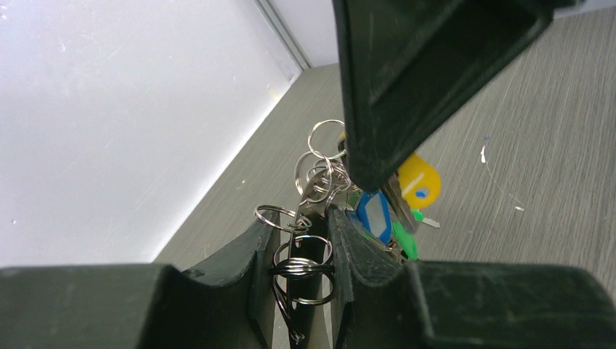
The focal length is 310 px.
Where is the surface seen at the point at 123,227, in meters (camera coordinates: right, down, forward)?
(-0.383, 0.106, 0.645)

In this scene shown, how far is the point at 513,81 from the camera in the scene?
1.447ft

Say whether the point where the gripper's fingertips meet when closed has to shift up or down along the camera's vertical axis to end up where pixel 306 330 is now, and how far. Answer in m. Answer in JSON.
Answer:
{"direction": "down", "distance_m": 0.039}

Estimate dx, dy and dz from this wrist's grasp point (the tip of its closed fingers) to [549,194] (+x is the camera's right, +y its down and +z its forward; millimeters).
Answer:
(250, 1, 169)

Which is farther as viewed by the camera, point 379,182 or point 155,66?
point 155,66

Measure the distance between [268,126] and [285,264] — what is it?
2.283 ft

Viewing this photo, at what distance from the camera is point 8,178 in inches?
20.53

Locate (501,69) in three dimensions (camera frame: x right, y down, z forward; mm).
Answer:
(59, -33, 95)

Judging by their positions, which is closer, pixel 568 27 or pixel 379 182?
pixel 379 182

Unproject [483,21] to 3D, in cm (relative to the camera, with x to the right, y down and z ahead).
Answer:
(5.2, -4.5, 9.1)

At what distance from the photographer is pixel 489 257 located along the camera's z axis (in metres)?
0.311

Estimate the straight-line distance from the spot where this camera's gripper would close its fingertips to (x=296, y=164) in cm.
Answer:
40.7

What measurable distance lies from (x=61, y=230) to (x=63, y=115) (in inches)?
8.27

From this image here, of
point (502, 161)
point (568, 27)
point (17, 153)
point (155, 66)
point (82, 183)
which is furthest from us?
point (155, 66)

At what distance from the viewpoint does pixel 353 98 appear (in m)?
0.114

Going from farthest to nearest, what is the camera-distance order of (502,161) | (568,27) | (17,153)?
1. (17,153)
2. (568,27)
3. (502,161)

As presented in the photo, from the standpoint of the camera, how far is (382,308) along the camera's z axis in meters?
0.049

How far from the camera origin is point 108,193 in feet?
2.040

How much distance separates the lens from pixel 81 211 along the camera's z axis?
595 millimetres

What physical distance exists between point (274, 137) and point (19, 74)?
46.0 cm

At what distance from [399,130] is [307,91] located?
27.56 inches

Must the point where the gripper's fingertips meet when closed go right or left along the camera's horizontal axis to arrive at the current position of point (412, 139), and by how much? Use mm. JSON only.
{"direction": "right", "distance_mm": 41}

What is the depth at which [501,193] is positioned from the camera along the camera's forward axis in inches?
13.67

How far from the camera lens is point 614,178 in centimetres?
29.7

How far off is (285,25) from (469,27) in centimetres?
82.2

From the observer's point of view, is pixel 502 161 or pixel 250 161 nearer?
pixel 502 161

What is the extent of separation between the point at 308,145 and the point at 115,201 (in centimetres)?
40.7
